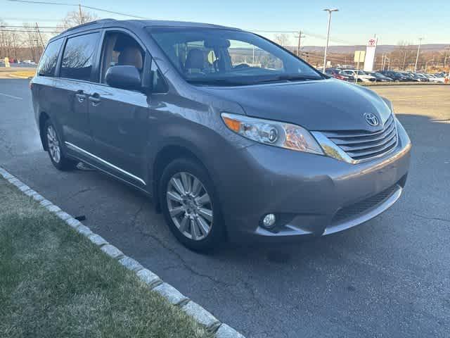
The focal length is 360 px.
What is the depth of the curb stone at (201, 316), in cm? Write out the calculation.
Edge pixels: (187, 302), (217, 325)
Actual size ≈ 22.9 cm
Size in the image = √((217 - 187)² + (325 - 302)²) = 38 px
Depth = focal length × actual size / size in the image = 360 × 22.9 / 38 = 216.9 cm
